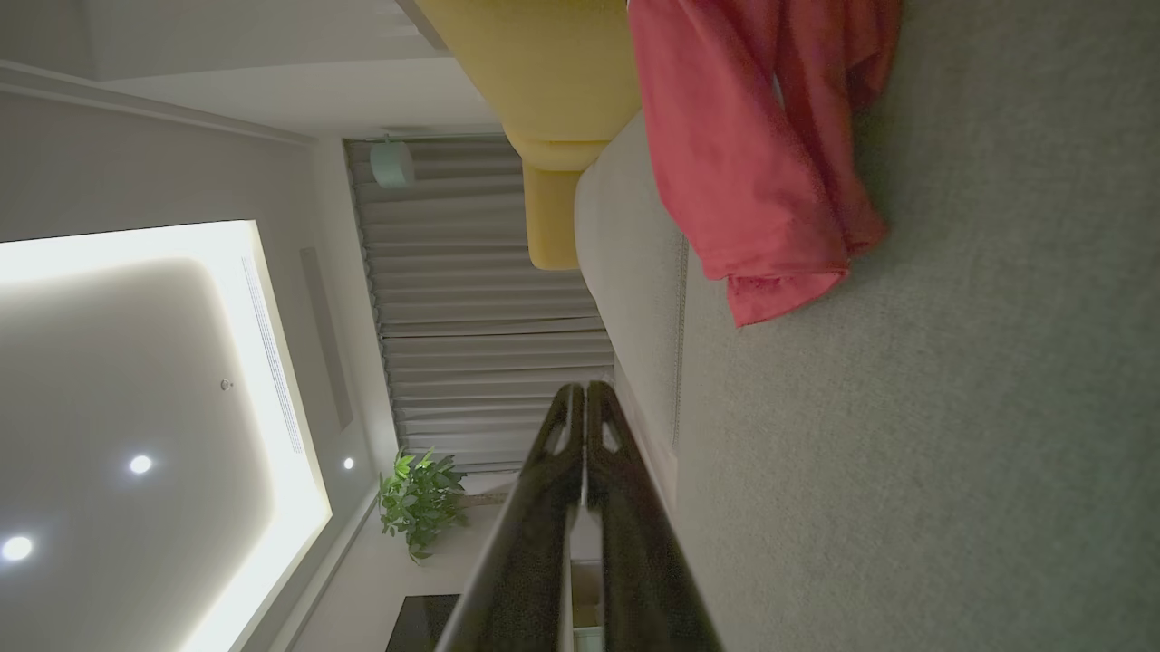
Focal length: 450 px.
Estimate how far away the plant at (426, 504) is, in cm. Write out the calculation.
Real span ~ 59.0 cm
Edges: (379, 509), (459, 502)
Span in pixels = sqrt((459 - 379)**2 + (509 - 502)**2) = 80 px
Depth = focal length * real span / span in pixels = 450 * 59.0 / 80 = 331.9 cm
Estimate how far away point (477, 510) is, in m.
3.754
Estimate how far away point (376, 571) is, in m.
3.120
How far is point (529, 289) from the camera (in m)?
3.706
